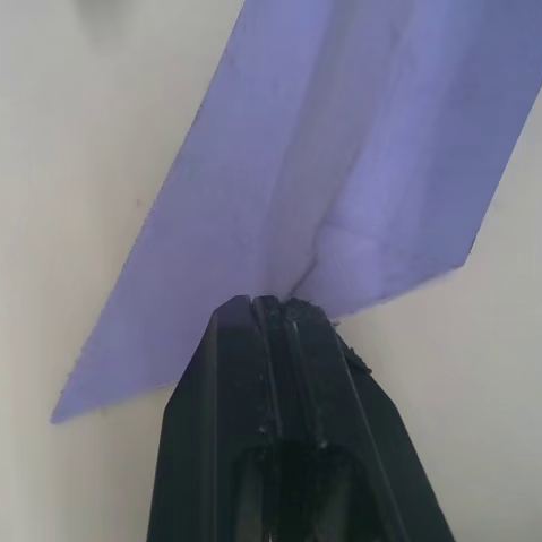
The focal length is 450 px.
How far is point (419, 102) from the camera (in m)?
0.109
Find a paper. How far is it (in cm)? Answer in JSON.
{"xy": [435, 85], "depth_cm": 10.9}
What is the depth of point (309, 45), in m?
0.114
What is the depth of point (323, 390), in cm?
6.1
